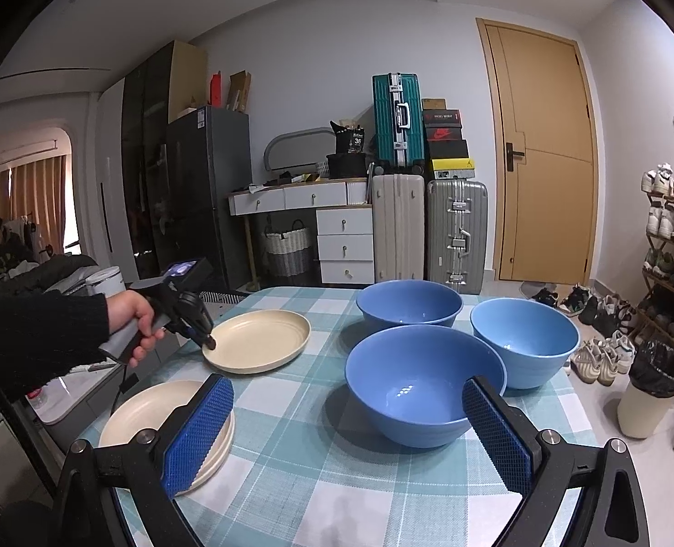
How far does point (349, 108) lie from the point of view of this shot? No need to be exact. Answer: Close to 1.8 metres.
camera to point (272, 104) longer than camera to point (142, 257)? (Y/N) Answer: N
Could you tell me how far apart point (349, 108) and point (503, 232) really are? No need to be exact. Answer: Around 1.4 metres, point to point.
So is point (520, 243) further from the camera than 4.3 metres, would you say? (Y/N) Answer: N
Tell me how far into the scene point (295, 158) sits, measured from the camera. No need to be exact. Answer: Looks like 2.0 metres.
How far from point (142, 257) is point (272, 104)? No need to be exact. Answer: They're about 1.8 metres apart.
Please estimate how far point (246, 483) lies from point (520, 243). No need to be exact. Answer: Around 2.2 metres, point to point.
